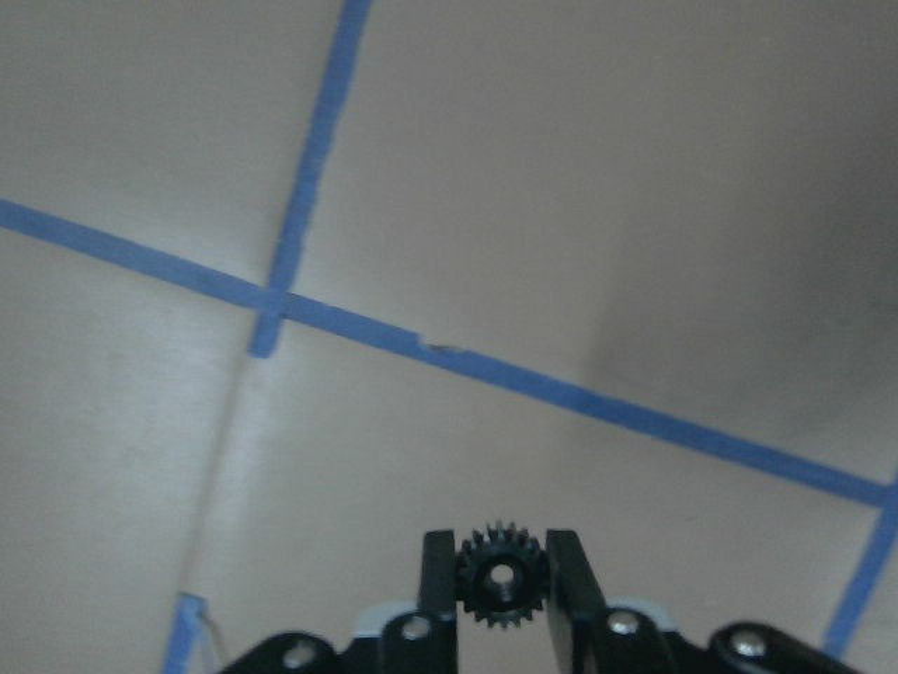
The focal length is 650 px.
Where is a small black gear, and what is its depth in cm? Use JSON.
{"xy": [500, 565], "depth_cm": 14.2}
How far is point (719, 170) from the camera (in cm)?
23.1
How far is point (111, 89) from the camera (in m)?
0.230
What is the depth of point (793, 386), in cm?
24.2
